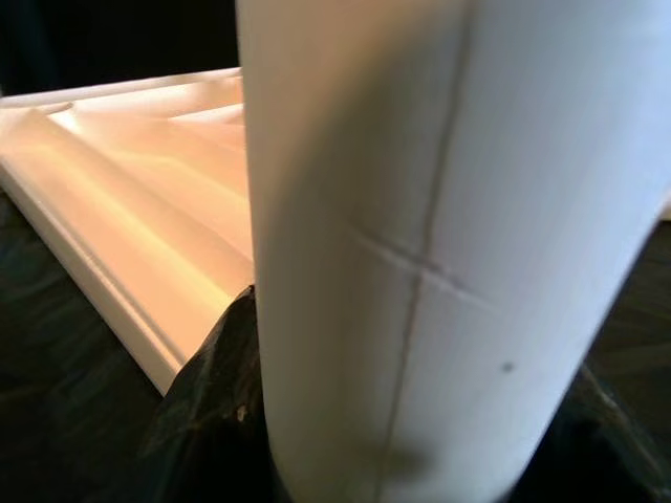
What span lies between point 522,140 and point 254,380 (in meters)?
0.047

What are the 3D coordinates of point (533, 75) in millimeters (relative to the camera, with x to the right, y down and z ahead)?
(20, -17, 43)

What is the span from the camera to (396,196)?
1.95 inches

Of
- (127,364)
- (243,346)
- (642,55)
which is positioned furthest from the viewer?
(127,364)

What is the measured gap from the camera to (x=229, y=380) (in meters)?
0.061

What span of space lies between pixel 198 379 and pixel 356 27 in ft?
0.166

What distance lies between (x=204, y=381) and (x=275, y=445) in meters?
0.014

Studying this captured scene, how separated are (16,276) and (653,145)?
0.843 feet

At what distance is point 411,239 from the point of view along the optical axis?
0.051 metres

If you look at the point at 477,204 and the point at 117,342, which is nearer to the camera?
the point at 477,204

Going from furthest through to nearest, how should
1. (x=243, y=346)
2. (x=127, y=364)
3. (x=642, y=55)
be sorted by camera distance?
(x=127, y=364)
(x=243, y=346)
(x=642, y=55)

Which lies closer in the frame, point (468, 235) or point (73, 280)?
point (468, 235)

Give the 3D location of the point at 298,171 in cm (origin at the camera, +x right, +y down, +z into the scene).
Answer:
(-0.5, -0.9, 5.5)

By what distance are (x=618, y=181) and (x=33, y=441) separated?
175 mm

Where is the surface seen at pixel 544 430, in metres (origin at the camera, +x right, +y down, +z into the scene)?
(0.029, 0.026, 0.059)

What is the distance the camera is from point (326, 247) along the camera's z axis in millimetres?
56

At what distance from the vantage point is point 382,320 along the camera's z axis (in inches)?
2.19

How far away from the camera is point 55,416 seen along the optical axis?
14.8 centimetres

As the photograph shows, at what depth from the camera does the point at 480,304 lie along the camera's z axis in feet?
0.173

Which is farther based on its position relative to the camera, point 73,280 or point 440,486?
point 73,280

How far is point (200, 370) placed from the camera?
0.062m

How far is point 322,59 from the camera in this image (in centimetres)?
4.8
